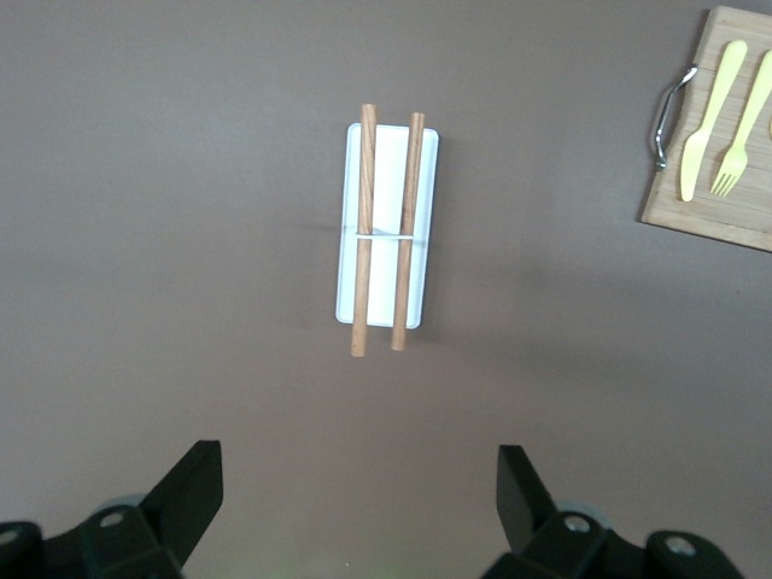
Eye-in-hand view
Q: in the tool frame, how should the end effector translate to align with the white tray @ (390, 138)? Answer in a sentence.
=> Pointing the fingers straight at the white tray @ (390, 138) calls for a shift of 1.0 cm to the right and 21.0 cm up.
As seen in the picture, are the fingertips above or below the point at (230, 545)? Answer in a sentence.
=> The fingertips appear above the point at (230, 545) in the picture.
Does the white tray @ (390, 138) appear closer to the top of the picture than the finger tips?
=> Yes.
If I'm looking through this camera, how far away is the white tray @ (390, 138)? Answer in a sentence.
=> In camera coordinates, the white tray @ (390, 138) has a depth of 54.1 cm.
